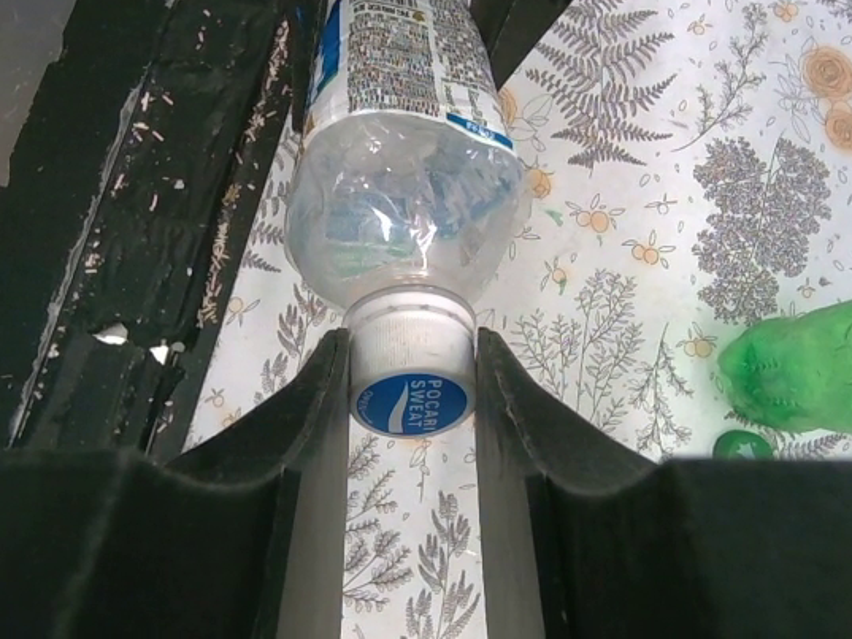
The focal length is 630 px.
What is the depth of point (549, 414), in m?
0.093
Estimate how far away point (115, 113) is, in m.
0.364
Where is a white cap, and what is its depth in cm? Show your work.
Location: (413, 333)
Edges: (407, 288), (418, 437)
Apparent size = √((418 - 407)² + (437 - 288)²) = 149 px
Physical size ≈ 3.5 cm
Depth = focal length · physical size / apparent size = 630 · 3.5 / 149 = 14.8 cm
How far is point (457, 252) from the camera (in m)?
0.154
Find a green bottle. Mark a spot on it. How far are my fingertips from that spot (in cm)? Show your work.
Where the fingertips would meet: at (420, 345), depth ≈ 14.9 cm
Green bottle: at (846, 368), depth ≈ 25.8 cm
Ahead = object depth - fingertip depth = 25.8 - 14.9 = 10.9 cm
Right of the fingertips ≈ 17.7 cm
Down from the fingertips ≈ 2.4 cm
Straight-line distance = √(ahead² + right² + down²) = √(10.9² + 17.7² + 2.4²) = 20.9 cm
